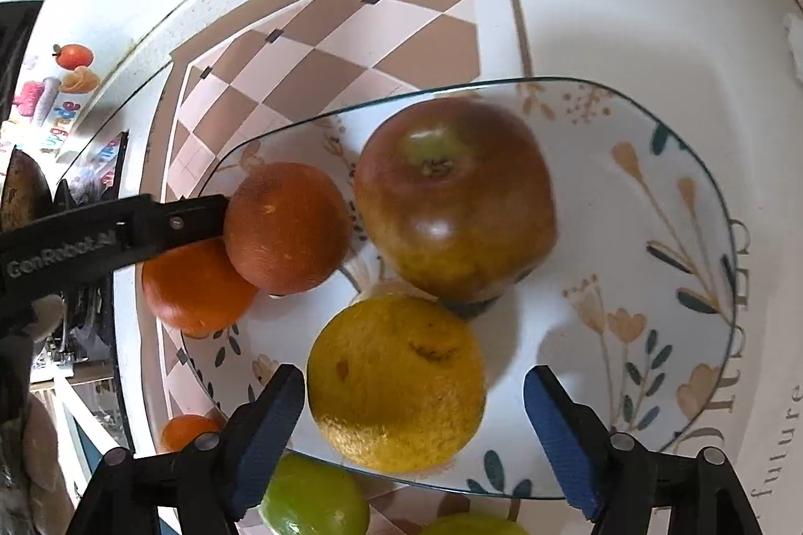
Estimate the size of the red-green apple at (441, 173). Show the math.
True size ≈ 5.9 cm
Edge pixels: (399, 111), (516, 281)
Apparent size = √((516 − 399)² + (281 − 111)²) = 206 px
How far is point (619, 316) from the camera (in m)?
0.117
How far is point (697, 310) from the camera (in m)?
0.095
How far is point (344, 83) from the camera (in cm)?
17.1
